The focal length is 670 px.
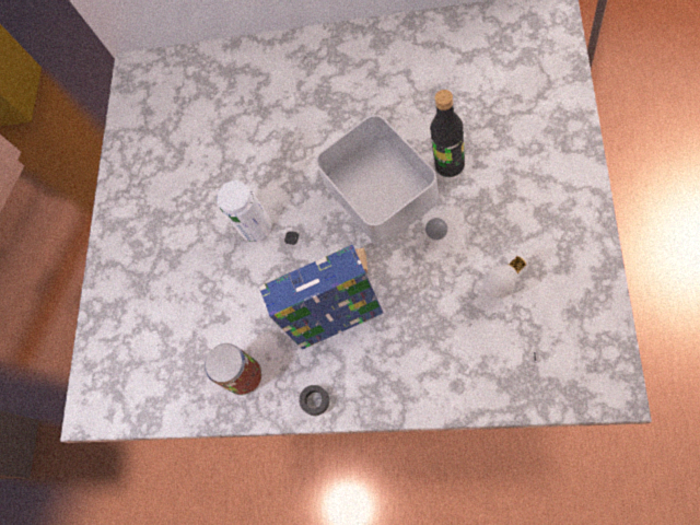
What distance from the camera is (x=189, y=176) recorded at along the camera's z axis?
4.790 feet

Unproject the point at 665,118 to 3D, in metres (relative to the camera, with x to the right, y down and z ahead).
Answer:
(1.045, -0.477, 2.251)

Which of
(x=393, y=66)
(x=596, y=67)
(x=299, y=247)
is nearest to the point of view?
(x=299, y=247)

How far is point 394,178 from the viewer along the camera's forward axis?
1.364m

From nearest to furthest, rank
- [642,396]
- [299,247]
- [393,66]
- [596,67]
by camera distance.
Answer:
[642,396], [299,247], [393,66], [596,67]

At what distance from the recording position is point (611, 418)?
1131 mm

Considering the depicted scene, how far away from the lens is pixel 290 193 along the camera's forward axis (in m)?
1.399

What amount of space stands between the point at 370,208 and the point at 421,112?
0.794ft

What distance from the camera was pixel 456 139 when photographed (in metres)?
1.224

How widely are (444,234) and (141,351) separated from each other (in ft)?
2.088

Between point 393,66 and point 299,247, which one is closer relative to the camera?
point 299,247

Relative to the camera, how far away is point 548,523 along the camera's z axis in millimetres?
1875

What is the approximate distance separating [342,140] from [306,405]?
1.692 ft

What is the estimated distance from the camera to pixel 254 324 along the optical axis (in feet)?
4.289

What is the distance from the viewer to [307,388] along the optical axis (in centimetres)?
122.2

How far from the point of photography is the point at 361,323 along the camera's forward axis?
4.157 feet

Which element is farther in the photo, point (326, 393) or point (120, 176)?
point (120, 176)

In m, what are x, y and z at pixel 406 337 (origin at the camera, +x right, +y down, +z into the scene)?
(0.104, 0.138, 1.244)

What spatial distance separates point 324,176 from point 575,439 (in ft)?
3.796

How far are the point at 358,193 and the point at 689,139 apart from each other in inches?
55.10

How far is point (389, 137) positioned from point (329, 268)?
400mm

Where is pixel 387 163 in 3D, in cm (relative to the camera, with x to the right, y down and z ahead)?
(7.7, -20.2, 138.0)

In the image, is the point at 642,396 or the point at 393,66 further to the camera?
the point at 393,66
